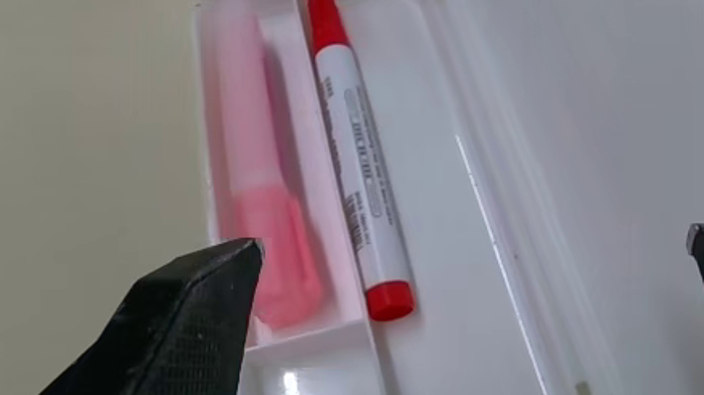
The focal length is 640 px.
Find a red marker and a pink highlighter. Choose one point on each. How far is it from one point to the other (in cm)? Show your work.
Red marker: at (352, 146), depth: about 20.9 cm
Pink highlighter: at (259, 203), depth: about 19.3 cm
Difference in the image plane: about 3.2 cm
Depth difference = 20.9 - 19.3 = 1.6 cm
Total distance = sqrt(difference in the image plane^2 + depth difference^2) = sqrt(3.2^2 + 1.6^2) = 3.6 cm
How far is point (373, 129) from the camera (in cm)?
21.3
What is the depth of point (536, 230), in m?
0.193
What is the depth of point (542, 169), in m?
0.197
